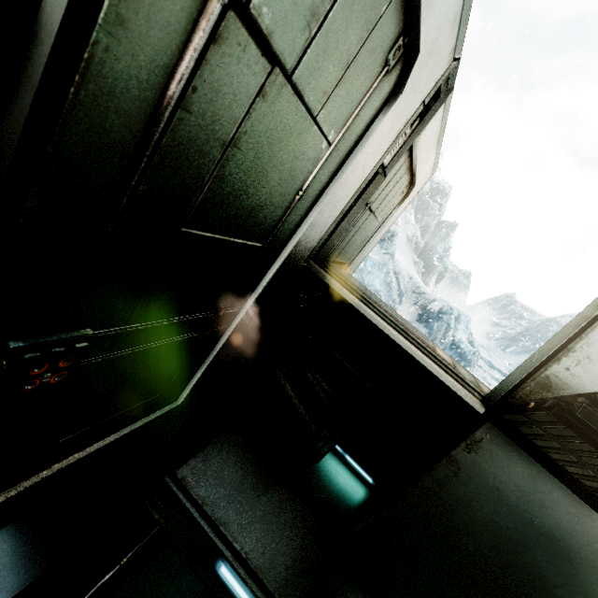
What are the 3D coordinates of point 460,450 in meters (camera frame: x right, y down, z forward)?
(0.90, 0.85, 1.67)

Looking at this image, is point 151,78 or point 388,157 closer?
point 151,78

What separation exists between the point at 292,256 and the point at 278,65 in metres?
0.96

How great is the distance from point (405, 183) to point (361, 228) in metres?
0.62

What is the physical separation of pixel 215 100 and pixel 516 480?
84.7 inches

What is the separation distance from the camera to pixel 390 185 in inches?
89.8

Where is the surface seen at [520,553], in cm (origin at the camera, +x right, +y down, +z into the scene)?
(119, 137, 160)

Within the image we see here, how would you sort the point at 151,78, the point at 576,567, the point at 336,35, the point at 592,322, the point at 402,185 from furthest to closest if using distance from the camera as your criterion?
the point at 402,185, the point at 576,567, the point at 592,322, the point at 336,35, the point at 151,78

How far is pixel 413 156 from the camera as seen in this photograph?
2.21 meters

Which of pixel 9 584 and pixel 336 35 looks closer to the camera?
pixel 336 35

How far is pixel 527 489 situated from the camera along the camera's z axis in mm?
1572

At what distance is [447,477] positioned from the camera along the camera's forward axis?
5.61ft

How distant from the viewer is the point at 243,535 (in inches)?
67.1

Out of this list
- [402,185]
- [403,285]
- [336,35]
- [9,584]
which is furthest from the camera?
[403,285]

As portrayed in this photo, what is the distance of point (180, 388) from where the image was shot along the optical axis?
1781mm

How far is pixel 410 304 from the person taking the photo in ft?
91.7

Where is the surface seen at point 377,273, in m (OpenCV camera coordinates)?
(6.12, -1.99, 23.17)

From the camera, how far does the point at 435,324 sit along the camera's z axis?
27.1 m

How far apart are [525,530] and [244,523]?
60.6 inches

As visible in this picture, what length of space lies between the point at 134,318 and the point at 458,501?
1.94 meters

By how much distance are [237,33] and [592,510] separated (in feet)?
7.87

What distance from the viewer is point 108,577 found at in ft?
4.09
